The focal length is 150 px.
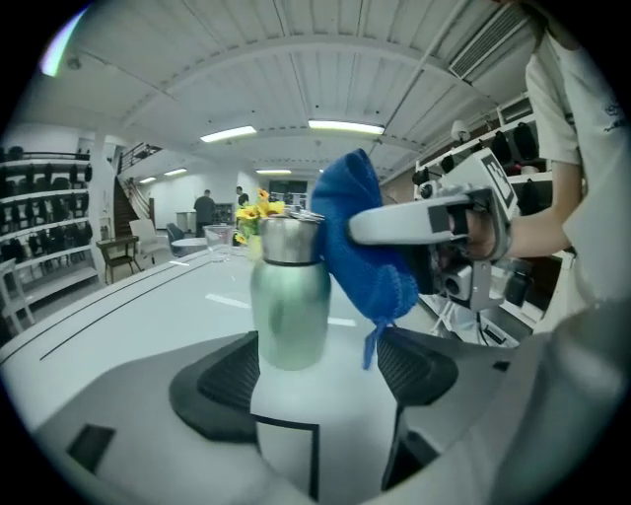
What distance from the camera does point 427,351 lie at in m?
0.039

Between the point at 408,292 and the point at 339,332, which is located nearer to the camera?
the point at 408,292

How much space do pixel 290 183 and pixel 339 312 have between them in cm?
504.1

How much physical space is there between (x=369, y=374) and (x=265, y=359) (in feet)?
0.338

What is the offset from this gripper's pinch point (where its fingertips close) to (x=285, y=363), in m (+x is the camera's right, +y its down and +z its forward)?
(-0.037, 0.046, 0.007)

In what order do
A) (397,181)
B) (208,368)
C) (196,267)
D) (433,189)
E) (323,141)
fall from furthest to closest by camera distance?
(397,181)
(323,141)
(196,267)
(433,189)
(208,368)

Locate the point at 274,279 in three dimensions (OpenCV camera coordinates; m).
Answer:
(-0.031, 0.018, 0.104)

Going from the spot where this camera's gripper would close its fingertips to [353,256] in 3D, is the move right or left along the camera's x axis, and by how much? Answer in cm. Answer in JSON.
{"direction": "right", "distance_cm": 2.2}

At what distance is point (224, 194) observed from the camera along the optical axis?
398.3 centimetres

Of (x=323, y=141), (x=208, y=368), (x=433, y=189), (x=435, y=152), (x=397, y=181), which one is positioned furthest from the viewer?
(x=397, y=181)

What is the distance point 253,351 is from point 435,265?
0.617 ft

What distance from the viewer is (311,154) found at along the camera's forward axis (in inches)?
147.09

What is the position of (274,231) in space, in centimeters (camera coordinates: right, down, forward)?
(-3.1, -1.7, 10.3)

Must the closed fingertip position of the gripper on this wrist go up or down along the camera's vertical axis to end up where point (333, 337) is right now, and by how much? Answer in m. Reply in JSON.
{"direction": "down", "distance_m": 0.049}

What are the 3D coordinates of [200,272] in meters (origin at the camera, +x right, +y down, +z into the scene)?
(-0.284, 0.043, 0.306)

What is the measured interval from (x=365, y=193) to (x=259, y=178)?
5542mm

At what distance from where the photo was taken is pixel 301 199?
176.76 inches

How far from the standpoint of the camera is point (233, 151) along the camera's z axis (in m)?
3.327

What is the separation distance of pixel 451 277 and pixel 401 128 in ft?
11.193

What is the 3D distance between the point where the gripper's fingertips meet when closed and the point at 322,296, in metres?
0.022

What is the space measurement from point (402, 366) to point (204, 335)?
0.664 feet

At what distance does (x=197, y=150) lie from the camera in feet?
9.112

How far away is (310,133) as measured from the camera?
2546mm

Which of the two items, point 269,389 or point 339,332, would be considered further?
point 339,332

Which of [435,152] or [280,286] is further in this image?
[435,152]

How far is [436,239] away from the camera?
0.105 metres

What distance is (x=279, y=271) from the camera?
0.105 metres
